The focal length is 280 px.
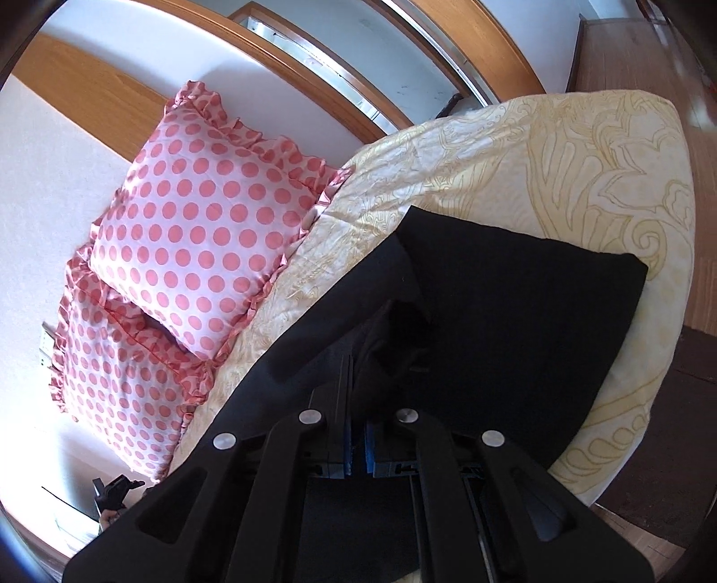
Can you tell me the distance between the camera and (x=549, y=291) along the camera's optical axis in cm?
10.4

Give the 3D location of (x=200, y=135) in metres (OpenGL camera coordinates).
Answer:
(-0.278, 0.275, -0.370)

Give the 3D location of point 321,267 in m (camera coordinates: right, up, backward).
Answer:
(-0.041, 0.028, -0.313)

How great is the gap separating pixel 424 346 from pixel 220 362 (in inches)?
16.68

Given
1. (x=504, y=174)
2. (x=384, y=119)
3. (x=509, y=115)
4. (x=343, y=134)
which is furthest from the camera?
(x=384, y=119)

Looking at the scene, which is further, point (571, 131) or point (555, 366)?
point (571, 131)

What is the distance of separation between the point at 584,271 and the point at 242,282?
441 mm

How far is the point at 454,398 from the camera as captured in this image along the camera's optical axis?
4.54 inches

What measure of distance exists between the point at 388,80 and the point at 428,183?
249.1 centimetres

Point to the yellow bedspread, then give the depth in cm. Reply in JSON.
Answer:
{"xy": [560, 171], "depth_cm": 12.4}

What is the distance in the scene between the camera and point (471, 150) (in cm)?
20.5

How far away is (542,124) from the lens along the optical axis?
0.149m

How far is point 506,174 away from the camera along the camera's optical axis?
0.160 m

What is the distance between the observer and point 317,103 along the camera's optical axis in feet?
1.860

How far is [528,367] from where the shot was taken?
97mm

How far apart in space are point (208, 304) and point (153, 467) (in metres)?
0.509

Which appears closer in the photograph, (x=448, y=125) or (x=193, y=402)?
(x=448, y=125)

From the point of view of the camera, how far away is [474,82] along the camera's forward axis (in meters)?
1.053
